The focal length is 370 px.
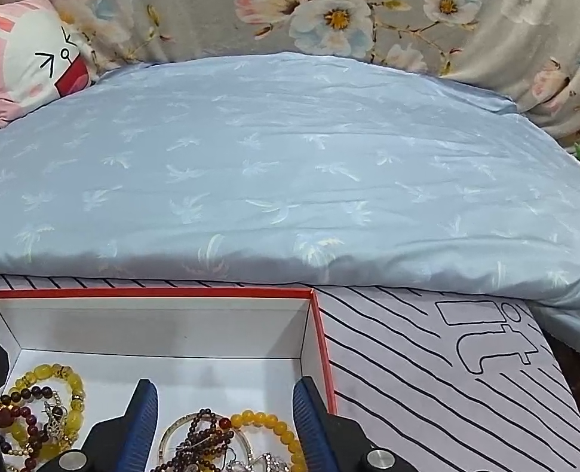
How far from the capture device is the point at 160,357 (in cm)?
24.0

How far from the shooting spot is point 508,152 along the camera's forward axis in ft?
2.084

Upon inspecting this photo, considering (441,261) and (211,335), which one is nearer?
(211,335)

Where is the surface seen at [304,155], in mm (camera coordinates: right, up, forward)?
(20, 101, 460)

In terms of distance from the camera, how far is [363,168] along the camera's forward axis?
0.444 metres

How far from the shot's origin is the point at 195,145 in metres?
0.467

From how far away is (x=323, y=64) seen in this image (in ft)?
2.981

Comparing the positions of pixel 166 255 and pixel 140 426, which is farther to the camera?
pixel 166 255

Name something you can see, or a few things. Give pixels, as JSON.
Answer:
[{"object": "yellow bead bracelet", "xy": [276, 459]}]

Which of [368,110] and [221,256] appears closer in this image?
[221,256]

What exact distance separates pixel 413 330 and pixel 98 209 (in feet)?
1.022

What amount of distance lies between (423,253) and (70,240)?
1.028 feet

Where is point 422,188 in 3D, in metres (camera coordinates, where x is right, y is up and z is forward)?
(0.159, 0.060, 0.422)

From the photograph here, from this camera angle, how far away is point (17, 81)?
61.5 centimetres

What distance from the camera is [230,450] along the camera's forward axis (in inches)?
7.46

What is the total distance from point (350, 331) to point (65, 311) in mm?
207

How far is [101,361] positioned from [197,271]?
10.4 cm

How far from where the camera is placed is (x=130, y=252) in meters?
0.286
